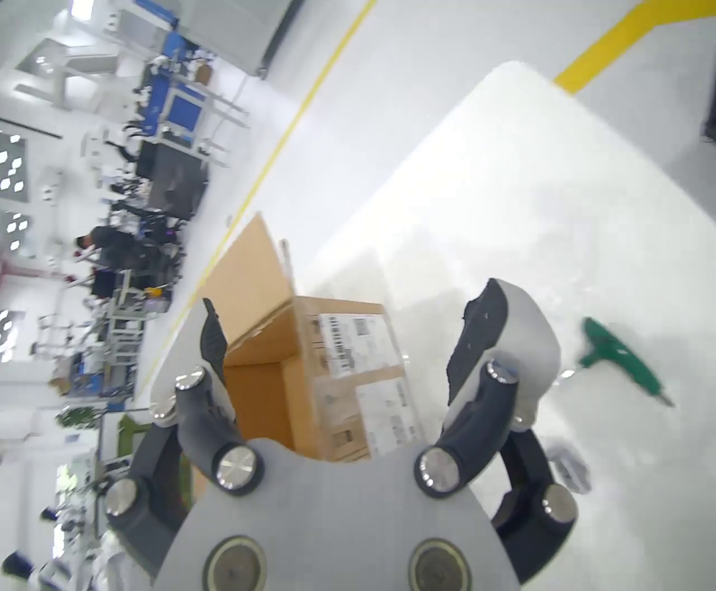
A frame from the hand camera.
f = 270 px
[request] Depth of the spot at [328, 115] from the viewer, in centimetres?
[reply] 184.1 cm from the camera.
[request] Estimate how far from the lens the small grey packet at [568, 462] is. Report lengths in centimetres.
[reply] 21.9 cm.
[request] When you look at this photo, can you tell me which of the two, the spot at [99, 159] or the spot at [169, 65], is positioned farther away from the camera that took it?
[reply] The farther one is the spot at [99, 159].
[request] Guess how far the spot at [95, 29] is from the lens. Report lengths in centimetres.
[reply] Approximately 271.1 cm.
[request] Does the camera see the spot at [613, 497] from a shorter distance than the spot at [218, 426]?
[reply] No
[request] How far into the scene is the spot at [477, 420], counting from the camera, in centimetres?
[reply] 6.3 cm or so.
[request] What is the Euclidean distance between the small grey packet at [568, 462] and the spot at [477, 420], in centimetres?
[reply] It comes to 26.2 cm.
